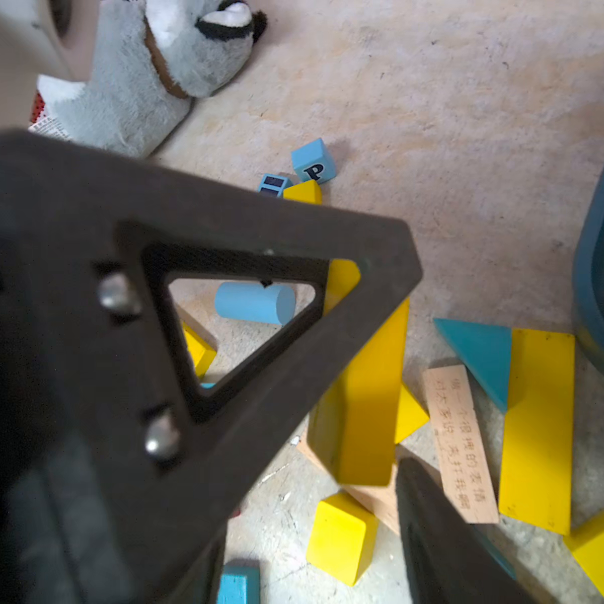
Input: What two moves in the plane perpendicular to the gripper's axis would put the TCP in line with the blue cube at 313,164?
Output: Aligning the claw with the blue cube at 313,164 in the tool frame takes 2 millimetres to the right and 55 millimetres up.
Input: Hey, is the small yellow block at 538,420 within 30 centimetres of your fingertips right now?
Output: yes
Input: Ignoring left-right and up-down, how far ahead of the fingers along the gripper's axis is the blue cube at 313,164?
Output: Something like 232 millimetres.
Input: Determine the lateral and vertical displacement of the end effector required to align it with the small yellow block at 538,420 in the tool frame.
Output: Go 117 millimetres to the right and 43 millimetres down.
